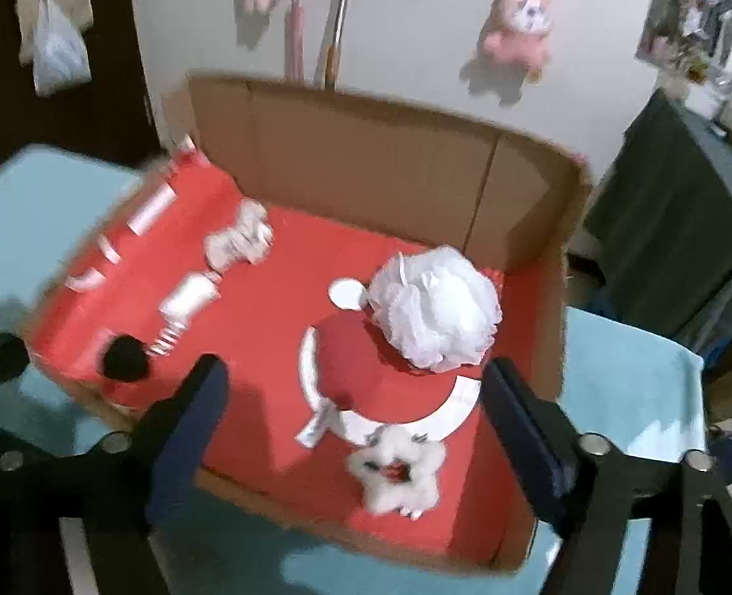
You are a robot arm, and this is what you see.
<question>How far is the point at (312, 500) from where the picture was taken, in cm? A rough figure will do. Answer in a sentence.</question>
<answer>The distance from the camera to the point at (312, 500) is 23 cm.</answer>
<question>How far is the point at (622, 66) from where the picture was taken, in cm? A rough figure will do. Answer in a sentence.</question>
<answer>In camera coordinates, the point at (622, 66) has a depth of 79 cm.</answer>
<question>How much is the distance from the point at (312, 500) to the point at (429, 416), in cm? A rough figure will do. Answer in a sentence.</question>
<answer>The point at (312, 500) and the point at (429, 416) sit about 10 cm from each other.</answer>
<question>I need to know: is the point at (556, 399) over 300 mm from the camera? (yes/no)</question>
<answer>no</answer>
